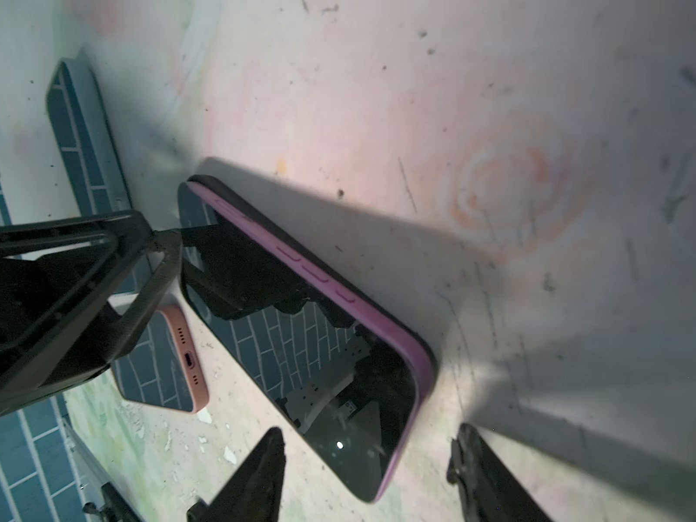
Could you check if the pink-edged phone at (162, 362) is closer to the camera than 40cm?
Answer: Yes
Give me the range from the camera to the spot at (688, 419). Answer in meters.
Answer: 0.066m
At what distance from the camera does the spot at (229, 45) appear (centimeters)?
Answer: 13.3cm
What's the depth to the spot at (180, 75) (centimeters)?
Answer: 15.6cm
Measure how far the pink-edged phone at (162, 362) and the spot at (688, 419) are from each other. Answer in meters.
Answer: 0.270m
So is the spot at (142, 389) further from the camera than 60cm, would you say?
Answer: No
